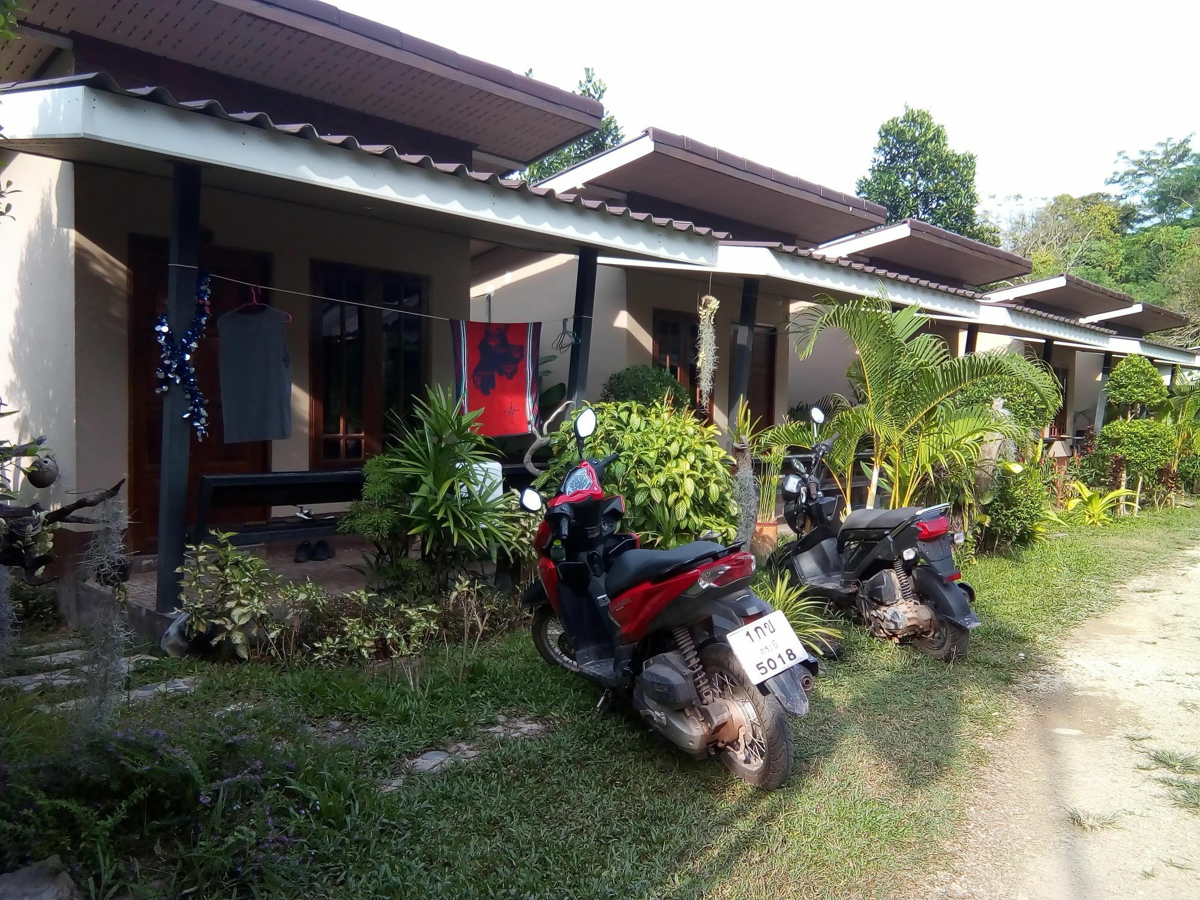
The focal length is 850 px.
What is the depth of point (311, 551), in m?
7.227
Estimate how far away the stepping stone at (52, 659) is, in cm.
494.9
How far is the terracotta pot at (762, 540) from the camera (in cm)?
783.6
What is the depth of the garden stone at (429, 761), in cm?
373.6
